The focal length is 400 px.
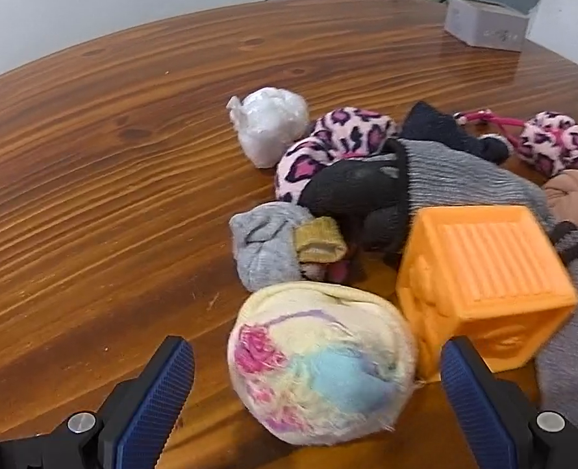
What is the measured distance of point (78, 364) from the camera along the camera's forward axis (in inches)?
6.26

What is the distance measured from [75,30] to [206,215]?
65.46 inches

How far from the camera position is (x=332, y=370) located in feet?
0.353

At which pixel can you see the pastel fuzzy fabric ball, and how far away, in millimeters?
(321, 366), 108 millimeters

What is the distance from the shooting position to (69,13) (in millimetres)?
1296

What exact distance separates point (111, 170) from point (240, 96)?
132mm

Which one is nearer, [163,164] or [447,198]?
[447,198]

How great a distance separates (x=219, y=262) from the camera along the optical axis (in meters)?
0.202

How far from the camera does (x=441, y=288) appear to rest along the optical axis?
0.130 meters

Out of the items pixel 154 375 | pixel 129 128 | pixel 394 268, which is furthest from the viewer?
pixel 129 128

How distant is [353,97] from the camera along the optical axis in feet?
1.093

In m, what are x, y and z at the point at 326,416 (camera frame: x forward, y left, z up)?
(0.106, -0.010, -0.052)

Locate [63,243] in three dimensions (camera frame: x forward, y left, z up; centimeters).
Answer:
(21.2, 13.5, -0.5)

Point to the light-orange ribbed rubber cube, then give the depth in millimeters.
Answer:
(485,278), 127 millimeters

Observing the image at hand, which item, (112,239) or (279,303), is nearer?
(279,303)

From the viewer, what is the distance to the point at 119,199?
0.784ft

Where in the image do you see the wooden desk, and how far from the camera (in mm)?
[49, 201], 239 mm

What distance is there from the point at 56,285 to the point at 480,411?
0.669 feet

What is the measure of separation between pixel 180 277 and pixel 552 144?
0.866 ft

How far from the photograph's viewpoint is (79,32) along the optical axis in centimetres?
137.5
